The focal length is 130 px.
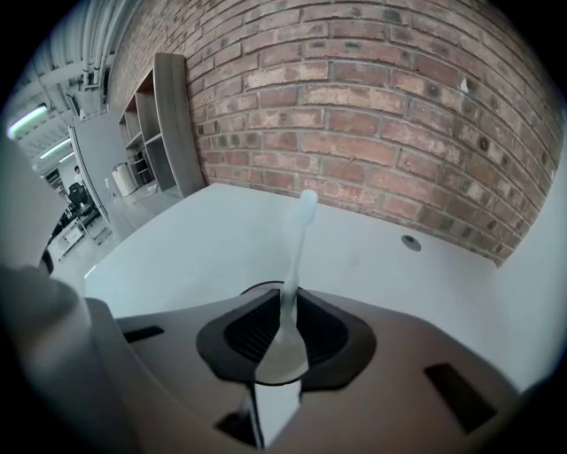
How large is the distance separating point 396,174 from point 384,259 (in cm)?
20.3

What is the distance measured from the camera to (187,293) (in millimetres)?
185

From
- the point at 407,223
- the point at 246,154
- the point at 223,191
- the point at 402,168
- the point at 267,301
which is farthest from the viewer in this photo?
the point at 223,191

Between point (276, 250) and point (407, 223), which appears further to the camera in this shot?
point (407, 223)

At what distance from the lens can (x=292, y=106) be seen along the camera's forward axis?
10.48 inches

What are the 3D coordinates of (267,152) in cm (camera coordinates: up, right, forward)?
(22.3, -5.7, 36.9)

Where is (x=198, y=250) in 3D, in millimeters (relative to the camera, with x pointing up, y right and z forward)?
(-51, -193, 258)

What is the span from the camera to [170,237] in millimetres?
285

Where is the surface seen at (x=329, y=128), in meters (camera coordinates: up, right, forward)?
(0.232, 0.099, 0.267)

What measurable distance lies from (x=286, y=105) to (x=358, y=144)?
20.1cm

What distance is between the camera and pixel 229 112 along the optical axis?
0.328 meters

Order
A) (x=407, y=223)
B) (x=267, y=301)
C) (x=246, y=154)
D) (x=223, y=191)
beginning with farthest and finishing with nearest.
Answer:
(x=223, y=191), (x=246, y=154), (x=407, y=223), (x=267, y=301)

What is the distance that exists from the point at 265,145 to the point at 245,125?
0.092 metres

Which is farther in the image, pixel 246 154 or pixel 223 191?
pixel 223 191

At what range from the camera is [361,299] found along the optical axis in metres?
0.184

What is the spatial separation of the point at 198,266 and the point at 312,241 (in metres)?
0.237

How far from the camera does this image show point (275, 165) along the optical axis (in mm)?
387

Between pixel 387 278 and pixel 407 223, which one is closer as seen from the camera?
pixel 387 278

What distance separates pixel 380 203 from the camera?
0.316 meters

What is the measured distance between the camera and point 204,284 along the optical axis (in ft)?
0.665

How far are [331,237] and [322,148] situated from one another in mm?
220

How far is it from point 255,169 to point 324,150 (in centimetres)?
23.3

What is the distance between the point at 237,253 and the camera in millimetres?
257
